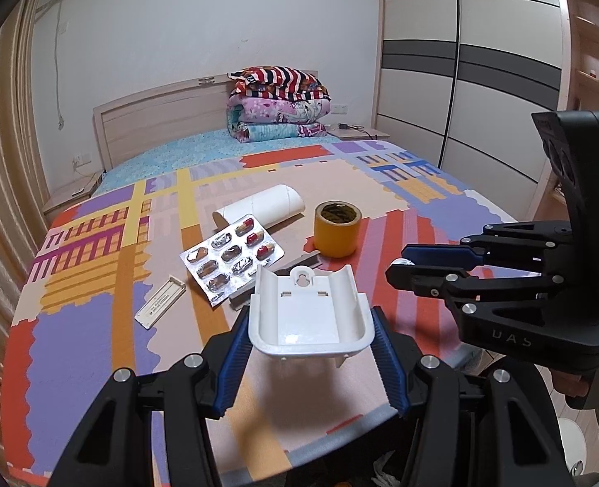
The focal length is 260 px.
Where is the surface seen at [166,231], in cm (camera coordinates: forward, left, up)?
(29.5, 17.0, 1.6)

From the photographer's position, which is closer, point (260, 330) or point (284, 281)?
point (260, 330)

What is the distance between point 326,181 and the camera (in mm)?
399

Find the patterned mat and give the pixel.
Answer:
(97, 338)

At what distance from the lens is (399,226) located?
305 mm

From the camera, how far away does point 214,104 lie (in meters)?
1.656

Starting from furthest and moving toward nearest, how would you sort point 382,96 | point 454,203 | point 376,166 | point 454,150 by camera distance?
point 382,96, point 454,150, point 376,166, point 454,203

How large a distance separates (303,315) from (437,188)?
1.283ft

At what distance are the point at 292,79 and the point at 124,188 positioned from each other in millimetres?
1452

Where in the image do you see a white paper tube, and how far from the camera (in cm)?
(260, 208), 28.0 cm

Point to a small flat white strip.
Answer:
(160, 303)

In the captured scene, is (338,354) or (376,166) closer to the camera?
(338,354)

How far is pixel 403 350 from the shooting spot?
0.268ft

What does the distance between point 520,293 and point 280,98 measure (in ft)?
5.512

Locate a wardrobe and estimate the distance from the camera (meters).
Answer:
[469,68], 1.160 meters

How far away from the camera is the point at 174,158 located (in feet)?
4.519

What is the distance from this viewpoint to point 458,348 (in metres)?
0.168

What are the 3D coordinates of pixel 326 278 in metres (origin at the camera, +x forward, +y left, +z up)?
(0.149, -0.016, -0.021)

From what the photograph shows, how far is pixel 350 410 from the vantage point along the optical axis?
14.0 centimetres

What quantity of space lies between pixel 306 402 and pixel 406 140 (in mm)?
2309

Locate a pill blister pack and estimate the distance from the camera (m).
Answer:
(232, 256), 0.239 m

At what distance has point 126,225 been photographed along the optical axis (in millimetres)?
307

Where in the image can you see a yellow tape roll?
[338, 235]
